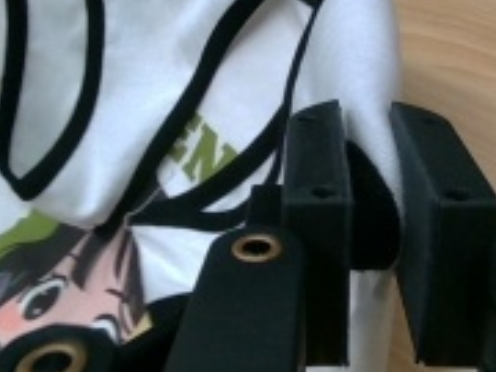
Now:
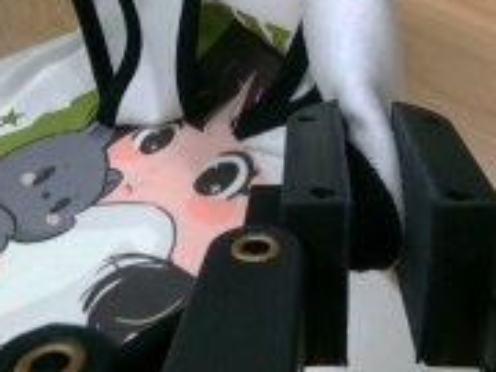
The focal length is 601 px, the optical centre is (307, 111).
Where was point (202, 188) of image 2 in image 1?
hidden
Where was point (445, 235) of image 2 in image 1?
on the gripper
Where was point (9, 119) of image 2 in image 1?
out of view
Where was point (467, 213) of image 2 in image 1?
on the gripper
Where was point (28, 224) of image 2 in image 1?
out of view
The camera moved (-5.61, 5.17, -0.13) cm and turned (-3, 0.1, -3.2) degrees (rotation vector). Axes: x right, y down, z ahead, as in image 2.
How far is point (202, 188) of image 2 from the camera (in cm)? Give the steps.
Match in image 1: hidden, so can't triangulate
Depth ≈ 24.2 cm
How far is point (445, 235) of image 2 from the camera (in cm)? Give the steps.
Match in image 1: it moves with the camera, so can't triangulate
Depth ≈ 7.3 cm
